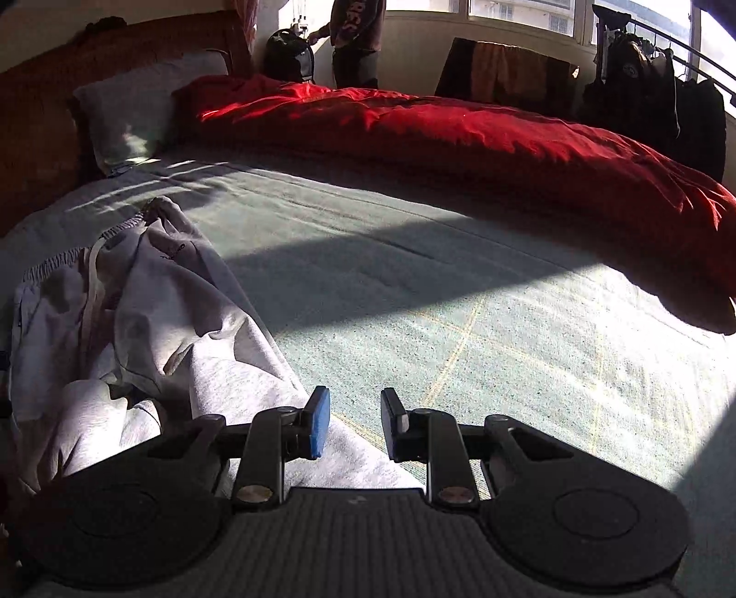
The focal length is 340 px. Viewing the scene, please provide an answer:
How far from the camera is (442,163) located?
23.57 inches

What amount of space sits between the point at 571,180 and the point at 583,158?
0.251 ft

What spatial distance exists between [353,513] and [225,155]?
97.1cm

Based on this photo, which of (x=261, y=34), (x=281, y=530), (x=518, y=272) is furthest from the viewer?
(x=261, y=34)

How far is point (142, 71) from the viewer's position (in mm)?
798

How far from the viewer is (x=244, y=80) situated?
3.474ft

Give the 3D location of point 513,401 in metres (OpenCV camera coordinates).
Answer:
(0.140, 0.076, 0.276)

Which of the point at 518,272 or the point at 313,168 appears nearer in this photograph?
the point at 518,272

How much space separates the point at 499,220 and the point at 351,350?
368mm

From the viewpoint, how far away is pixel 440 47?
1.621 meters

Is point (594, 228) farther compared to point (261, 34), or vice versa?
point (261, 34)

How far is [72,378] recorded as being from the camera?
276mm

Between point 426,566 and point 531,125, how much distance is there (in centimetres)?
85.5

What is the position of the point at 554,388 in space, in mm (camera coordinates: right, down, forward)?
(190, 68, 284)

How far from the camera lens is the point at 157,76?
2.757ft

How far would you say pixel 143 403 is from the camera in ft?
0.758

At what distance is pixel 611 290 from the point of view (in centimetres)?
39.0

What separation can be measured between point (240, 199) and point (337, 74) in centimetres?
122.1

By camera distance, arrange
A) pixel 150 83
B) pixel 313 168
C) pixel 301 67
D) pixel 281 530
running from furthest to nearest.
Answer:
pixel 301 67 → pixel 150 83 → pixel 313 168 → pixel 281 530

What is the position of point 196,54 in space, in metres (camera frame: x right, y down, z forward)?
(-0.635, -1.046, 0.956)

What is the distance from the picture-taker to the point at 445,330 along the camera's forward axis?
0.343 m

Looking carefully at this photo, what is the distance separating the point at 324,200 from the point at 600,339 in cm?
47.8

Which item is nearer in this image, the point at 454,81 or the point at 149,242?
the point at 149,242
